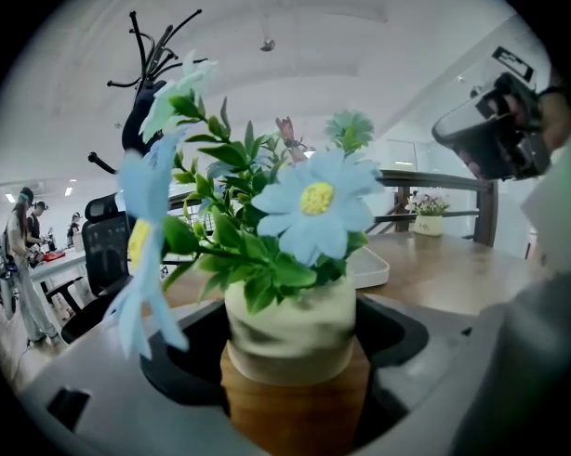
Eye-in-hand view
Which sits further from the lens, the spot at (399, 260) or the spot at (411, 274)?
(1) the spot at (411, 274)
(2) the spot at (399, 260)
(2)
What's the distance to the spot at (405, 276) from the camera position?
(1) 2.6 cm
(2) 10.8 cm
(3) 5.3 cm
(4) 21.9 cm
(4)
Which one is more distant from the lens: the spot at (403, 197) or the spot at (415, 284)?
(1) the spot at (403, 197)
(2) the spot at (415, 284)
(1)
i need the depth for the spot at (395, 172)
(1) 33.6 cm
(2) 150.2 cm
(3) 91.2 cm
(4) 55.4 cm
(4)
